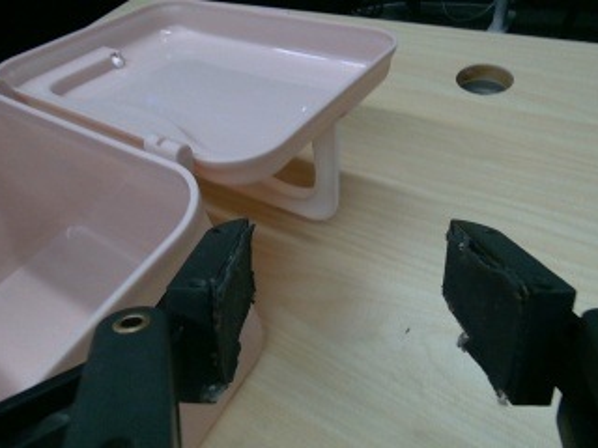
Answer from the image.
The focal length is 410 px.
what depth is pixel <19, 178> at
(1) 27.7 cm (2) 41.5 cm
(1) 27.7 cm
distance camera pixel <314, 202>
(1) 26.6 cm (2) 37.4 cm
(1) 26.6 cm
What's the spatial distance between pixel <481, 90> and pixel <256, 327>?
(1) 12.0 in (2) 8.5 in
(1) 12.0 in
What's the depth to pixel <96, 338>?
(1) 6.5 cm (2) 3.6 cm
(1) 6.5 cm
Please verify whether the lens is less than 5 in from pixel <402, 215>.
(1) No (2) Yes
(1) No
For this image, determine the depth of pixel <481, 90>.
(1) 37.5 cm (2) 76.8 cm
(1) 37.5 cm
